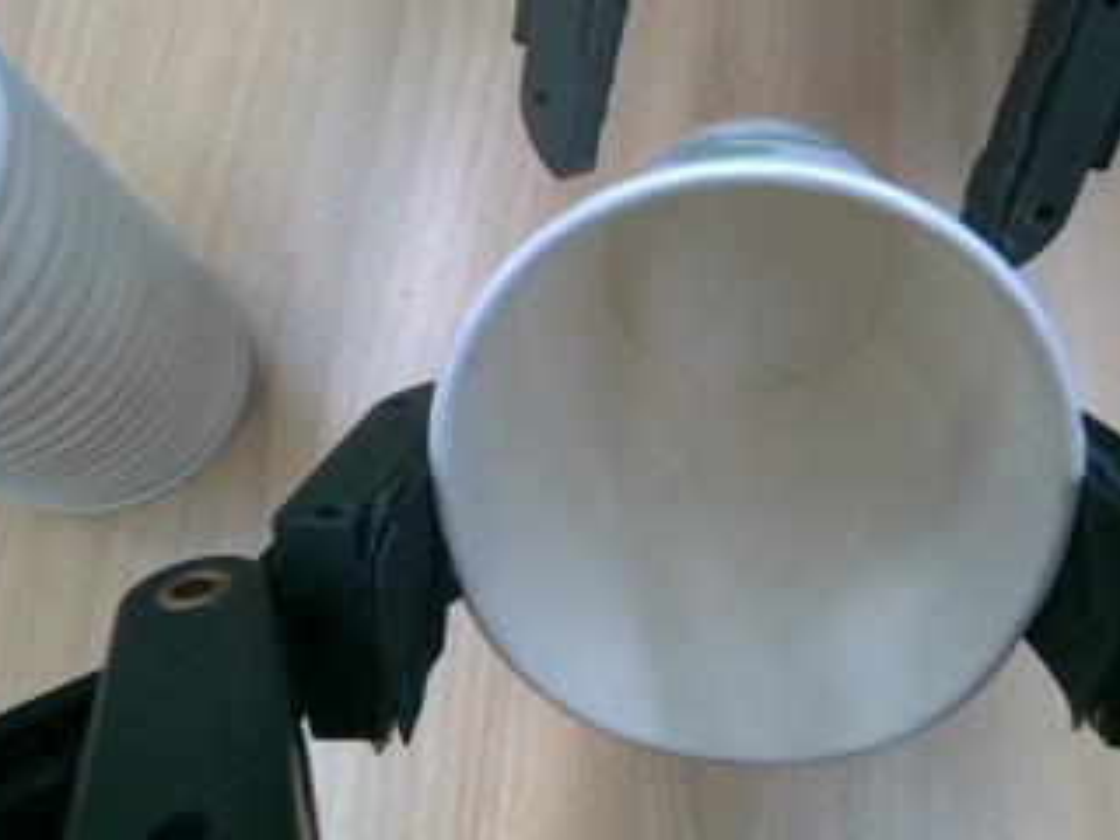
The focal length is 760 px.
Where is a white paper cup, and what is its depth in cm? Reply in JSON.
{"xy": [757, 446], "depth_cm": 12.2}
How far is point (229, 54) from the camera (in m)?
0.221
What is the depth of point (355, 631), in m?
0.070
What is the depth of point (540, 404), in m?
0.098
